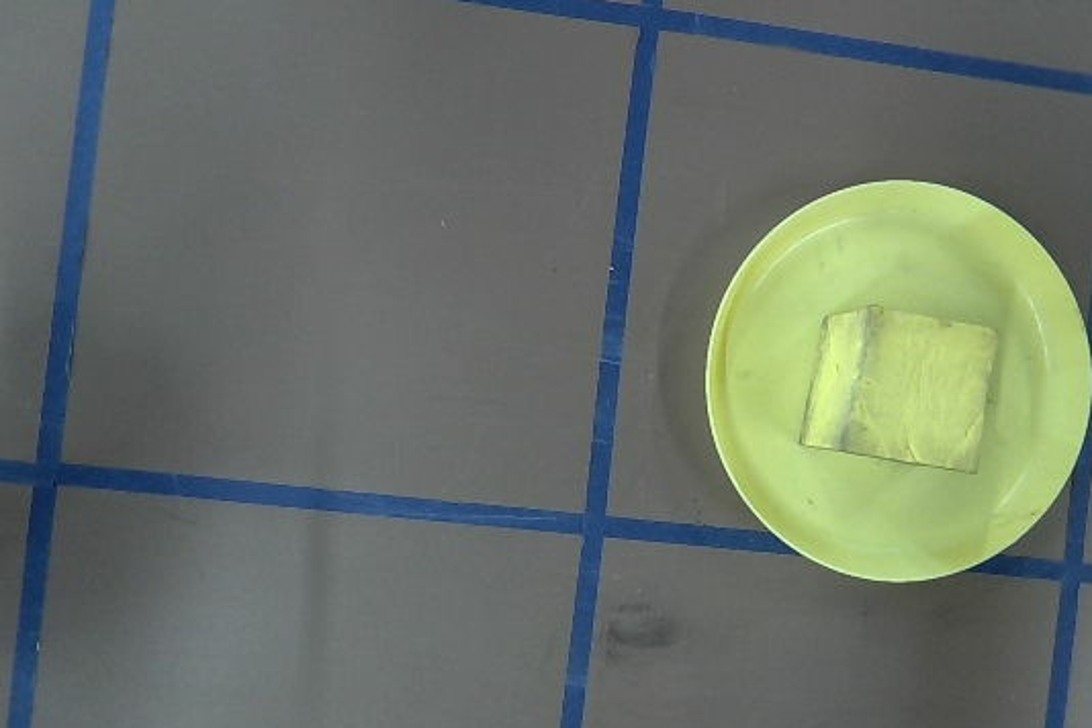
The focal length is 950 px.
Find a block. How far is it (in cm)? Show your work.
Location: (898, 389)
Endpoints: (817, 371), (986, 400)
Span in pixels = √((986 − 817)² + (400 − 371)²) = 171 px
Real span ≈ 7.3 cm
Distance from the camera = focal length × real span / span in pixels = 950 × 7.3 / 171 = 40.6 cm
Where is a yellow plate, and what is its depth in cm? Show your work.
Location: (906, 246)
Endpoints: (810, 204), (987, 557)
Span in pixels = √((987 − 810)² + (557 − 204)²) = 395 px
Real span ≈ 18.4 cm
Distance from the camera = focal length × real span / span in pixels = 950 × 18.4 / 395 = 44.3 cm
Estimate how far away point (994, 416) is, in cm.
45.6
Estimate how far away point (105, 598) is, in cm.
41.8
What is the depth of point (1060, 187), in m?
0.460
